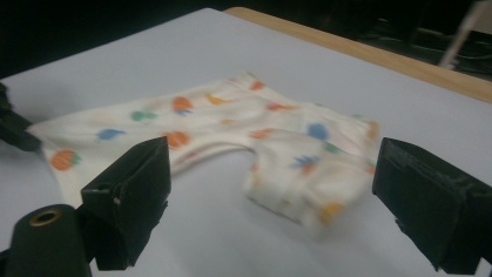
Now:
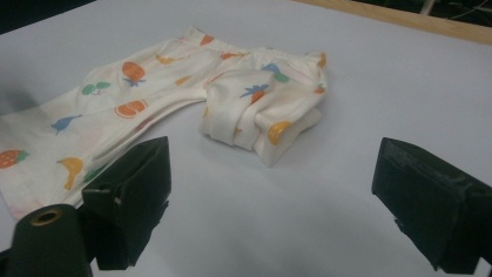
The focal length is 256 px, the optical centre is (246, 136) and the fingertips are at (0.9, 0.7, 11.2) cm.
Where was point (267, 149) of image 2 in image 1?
[315, 226]
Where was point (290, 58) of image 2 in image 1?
[339, 119]
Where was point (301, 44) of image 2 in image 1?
[345, 101]
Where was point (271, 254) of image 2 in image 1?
out of view
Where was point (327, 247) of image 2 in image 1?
out of view
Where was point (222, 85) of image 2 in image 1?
[272, 149]
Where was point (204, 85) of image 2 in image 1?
[250, 134]
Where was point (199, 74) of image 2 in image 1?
[245, 120]
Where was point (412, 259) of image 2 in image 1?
out of view
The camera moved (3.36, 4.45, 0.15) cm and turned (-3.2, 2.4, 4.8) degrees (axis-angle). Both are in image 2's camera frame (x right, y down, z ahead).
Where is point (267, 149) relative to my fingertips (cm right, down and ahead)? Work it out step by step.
Match in image 1: (315, 226)
Lens distortion: small
Corrected for the turn = (315, 226) rotated by (3.2, -2.4, -4.8) degrees = (309, 204)
Disparity in y = 204 - 149 = 55 px
Pixels from centre = 204 - 136 = 68 px
Depth = (focal length * move down - pixels from centre * move ahead) / disparity = (256 * 4.45 - 68 * 0.15) / 55 = (1139.2 - 10.2) / 55 = 1129 / 55 = 20.5 cm
Right of the camera = (x - centre x) * depth / focal length = (267 - 246) * 20.5 / 256 = 1.7 cm
Down from the camera = (y - centre y) * depth / focal length = (149 - 136) * 20.5 / 256 = 1.0 cm
From the fingertips = (right, down, depth) - fingertips = (1.7, 1.0, 20.5) - (0.9, 0.7, 11.2) = (0.8, 0.3, 9.3) cm
Between the fingers? no
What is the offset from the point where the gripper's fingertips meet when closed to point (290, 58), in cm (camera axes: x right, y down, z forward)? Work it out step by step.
Match in image 1: (339, 119)
Lens distortion: small
Corrected for the turn = (339, 119) rotated by (3.2, -2.4, -4.8) degrees = (325, 98)
Disparity in y = 98 - 58 = 40 px
Pixels from centre = 98 - 136 = -38 px
Depth = (focal length * move down - pixels from centre * move ahead) / disparity = (256 * 4.45 - (-38) * 0.15) / 40 = (1139.2 - (-5.7)) / 40 = 1144.9 / 40 = 28.6 cm
Right of the camera = (x - centre x) * depth / focal length = (290 - 246) * 28.6 / 256 = 4.9 cm
Down from the camera = (y - centre y) * depth / focal length = (58 - 136) * 28.6 / 256 = -8.7 cm
From the fingertips = (right, down, depth) - fingertips = (4.9, -8.7, 28.6) - (0.9, 0.7, 11.2) = (4.0, -9.4, 17.4) cm
Between the fingers? no
